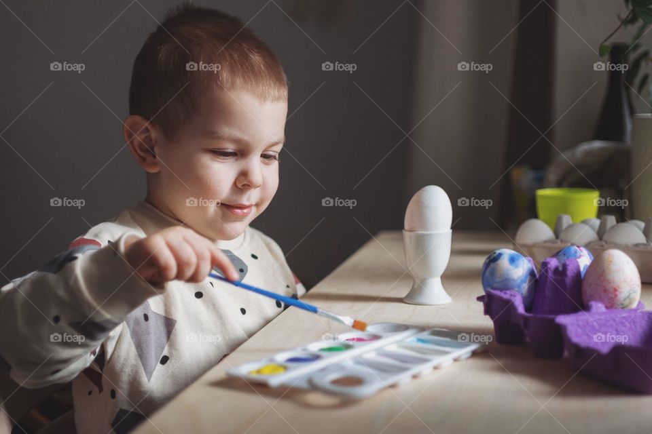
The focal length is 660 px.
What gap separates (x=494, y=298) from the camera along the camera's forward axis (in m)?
0.68

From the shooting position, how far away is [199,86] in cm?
94

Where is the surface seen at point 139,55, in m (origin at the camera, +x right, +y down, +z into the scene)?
(-0.30, -0.26, 1.04)

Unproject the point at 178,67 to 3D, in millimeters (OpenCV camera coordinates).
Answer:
(-218, -221, 968)

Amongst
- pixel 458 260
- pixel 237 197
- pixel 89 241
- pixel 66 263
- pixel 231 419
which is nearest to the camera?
pixel 231 419

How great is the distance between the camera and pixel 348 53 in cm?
182

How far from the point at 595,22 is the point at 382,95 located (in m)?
0.59

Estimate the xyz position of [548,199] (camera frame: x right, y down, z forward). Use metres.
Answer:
(0.42, -0.03, 1.23)

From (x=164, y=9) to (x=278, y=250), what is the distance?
0.94 metres

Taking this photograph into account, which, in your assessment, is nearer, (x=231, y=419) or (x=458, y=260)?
(x=231, y=419)

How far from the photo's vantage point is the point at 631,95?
1.65 metres

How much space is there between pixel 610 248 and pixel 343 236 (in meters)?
1.04

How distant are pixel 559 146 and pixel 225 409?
5.00 ft

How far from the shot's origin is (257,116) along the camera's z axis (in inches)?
37.1

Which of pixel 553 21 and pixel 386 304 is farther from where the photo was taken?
pixel 553 21

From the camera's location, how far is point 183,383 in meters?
0.85

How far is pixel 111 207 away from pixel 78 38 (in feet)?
1.52

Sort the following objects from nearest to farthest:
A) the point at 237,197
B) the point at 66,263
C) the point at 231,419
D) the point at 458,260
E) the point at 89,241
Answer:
the point at 231,419, the point at 66,263, the point at 89,241, the point at 237,197, the point at 458,260

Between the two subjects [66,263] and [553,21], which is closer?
[66,263]

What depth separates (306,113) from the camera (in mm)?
1861

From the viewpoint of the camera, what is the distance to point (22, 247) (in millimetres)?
1829

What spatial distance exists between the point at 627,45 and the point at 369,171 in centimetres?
73

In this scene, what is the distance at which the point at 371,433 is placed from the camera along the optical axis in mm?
477
